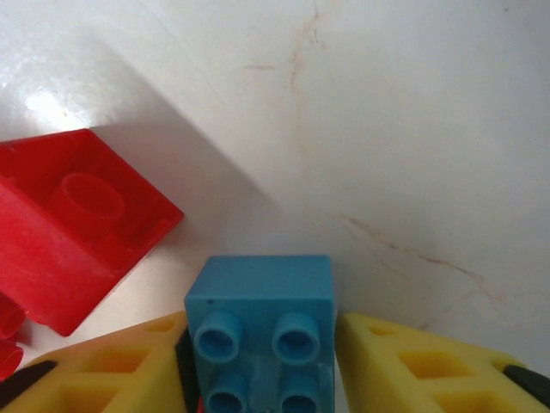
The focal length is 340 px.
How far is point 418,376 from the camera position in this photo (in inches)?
2.72

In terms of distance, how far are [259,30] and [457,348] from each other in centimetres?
7.7

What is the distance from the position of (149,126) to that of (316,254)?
50 mm

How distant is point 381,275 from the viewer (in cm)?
8.4

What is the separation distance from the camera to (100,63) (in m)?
0.074

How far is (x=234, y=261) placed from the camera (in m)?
0.083

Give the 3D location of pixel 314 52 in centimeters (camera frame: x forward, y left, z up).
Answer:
(6.9, -0.8, 3.2)

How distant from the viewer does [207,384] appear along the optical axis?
0.076 m

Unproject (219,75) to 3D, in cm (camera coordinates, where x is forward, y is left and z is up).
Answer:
(7.3, 1.2, 2.8)

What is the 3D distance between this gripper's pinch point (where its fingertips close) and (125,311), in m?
0.044

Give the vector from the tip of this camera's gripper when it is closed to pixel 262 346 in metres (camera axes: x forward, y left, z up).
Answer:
(-0.022, 0.004, 0.004)

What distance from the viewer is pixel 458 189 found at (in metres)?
0.075

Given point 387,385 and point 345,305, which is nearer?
point 387,385

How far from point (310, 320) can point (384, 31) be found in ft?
0.195

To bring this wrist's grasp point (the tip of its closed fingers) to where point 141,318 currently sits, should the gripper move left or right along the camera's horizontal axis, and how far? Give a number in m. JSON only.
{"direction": "left", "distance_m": 0.039}

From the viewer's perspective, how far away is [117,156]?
80mm

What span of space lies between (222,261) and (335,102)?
4.6cm

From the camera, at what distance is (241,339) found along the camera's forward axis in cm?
7.0

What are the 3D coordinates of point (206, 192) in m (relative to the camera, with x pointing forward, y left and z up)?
(0.081, 0.016, 0.003)

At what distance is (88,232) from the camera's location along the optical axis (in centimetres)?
6.0

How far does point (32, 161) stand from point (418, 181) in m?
0.079

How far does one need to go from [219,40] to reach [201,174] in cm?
2.9
